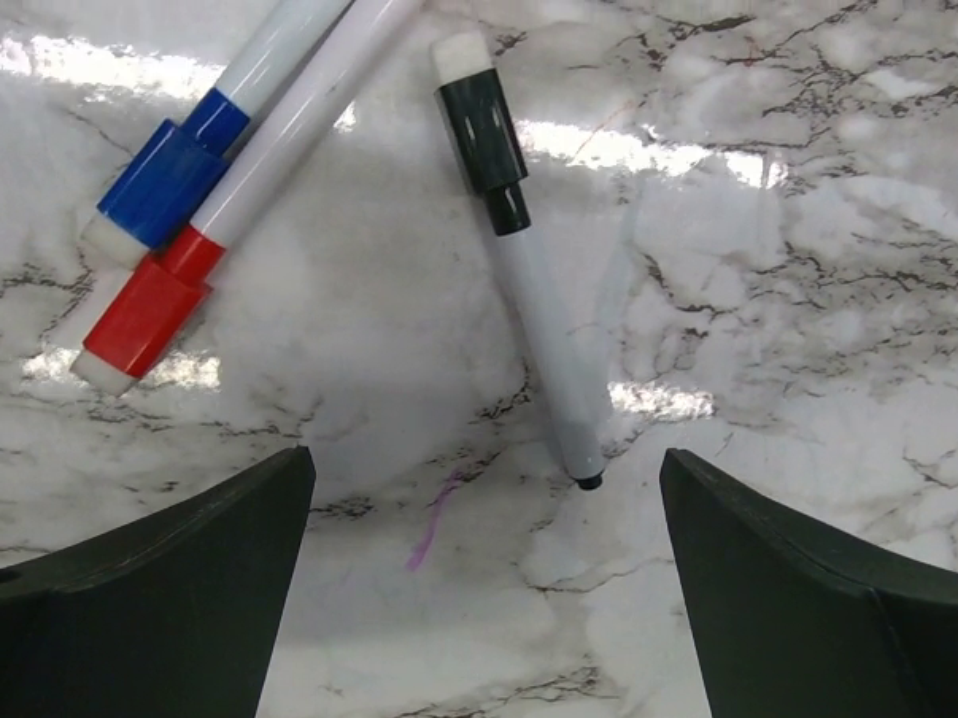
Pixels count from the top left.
The sideways correction needed to align the end effector with the white marker near (471, 94) is 0.2 cm left.
Compared with the fingertips, the red cap near (164, 293) sits off to the side by 6.5 cm left.
From the end effector fingertips to the blue cap near (178, 167) it is 9.0 cm.
